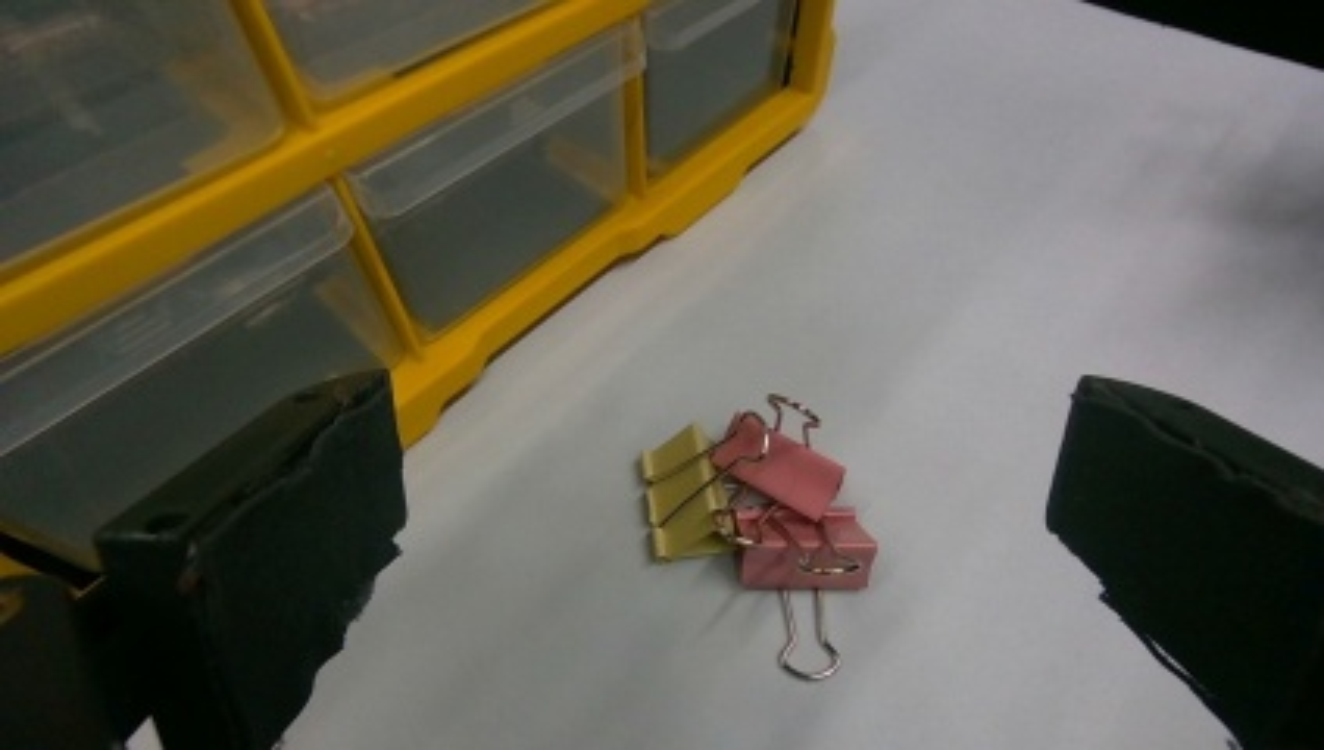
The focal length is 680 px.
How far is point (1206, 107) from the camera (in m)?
0.386
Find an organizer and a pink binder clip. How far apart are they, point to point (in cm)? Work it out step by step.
Organizer: pixel (129, 392), depth ≈ 17.7 cm
Pink binder clip: pixel (797, 476), depth ≈ 22.3 cm
Difference across the image ≈ 18.7 cm
Depth difference = 22.3 - 17.7 = 4.6 cm
Distance = sqrt(difference across the image^2 + depth difference^2) = sqrt(18.7^2 + 4.6^2) = 19.3 cm
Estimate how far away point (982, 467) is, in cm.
25.0
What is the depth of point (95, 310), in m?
0.157
